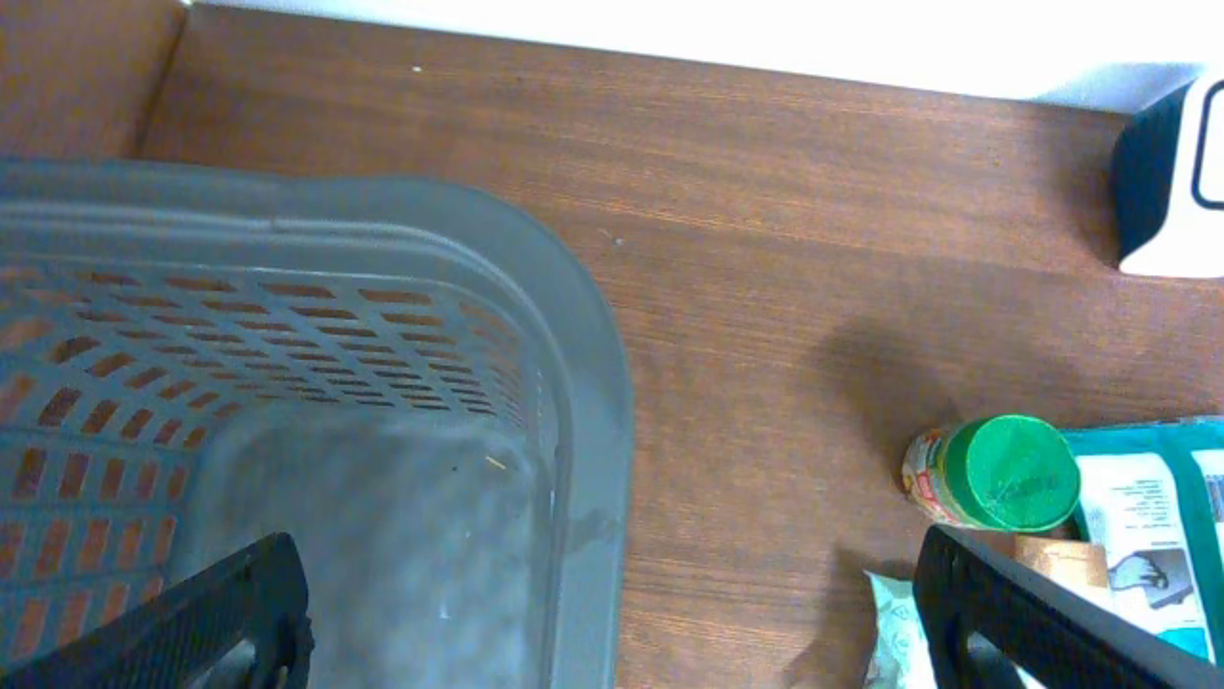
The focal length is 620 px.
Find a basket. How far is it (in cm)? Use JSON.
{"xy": [312, 356], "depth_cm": 29.9}
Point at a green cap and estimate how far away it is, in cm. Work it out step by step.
Position in the image: (1008, 462)
Opposite edges: (1012, 416), (1012, 529)
Apparent span = 529 - 416 = 113 px
Physical span ≈ 6.4 cm
Distance = focal length * physical span / apparent span = 620 * 6.4 / 113 = 35.1 cm
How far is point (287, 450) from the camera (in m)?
0.41
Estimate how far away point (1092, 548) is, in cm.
39.0
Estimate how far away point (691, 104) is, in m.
0.51
